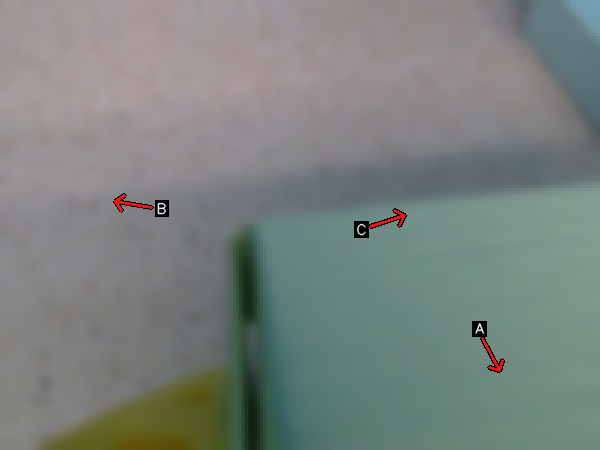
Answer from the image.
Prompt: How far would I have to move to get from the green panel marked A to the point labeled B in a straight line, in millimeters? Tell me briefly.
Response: Somewhere around 243 millimeters.

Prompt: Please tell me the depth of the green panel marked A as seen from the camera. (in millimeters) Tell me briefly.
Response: Looks like 54 millimeters.

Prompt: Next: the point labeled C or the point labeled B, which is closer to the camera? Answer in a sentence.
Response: The point labeled C is nearer the lens.

